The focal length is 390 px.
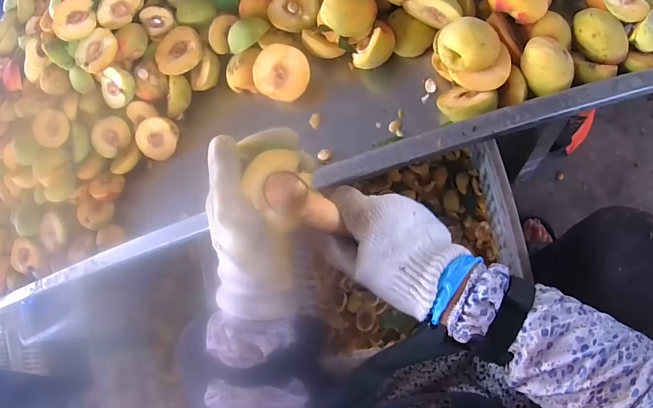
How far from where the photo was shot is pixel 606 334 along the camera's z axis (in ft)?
0.685

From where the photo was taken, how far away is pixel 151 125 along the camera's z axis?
1.485ft

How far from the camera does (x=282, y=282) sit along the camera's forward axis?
277 millimetres

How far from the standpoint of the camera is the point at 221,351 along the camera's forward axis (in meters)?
0.265

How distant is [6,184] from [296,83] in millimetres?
497

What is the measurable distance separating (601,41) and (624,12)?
47 millimetres

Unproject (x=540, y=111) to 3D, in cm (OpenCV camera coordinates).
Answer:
(19.3, -8.6, 30.0)

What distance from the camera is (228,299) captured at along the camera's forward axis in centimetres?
26.7

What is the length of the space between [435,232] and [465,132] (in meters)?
0.094

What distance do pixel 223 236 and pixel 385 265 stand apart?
0.119 metres

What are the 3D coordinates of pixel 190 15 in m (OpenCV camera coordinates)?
(-0.169, -0.245, 0.430)

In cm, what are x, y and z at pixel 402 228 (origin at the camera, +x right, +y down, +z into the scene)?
(5.6, 1.7, 28.1)

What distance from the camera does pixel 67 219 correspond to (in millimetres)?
482

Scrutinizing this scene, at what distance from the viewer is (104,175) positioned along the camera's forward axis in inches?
18.96

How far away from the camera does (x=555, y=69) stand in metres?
0.290

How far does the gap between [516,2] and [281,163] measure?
0.271 m

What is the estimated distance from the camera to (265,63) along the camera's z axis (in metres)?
0.413
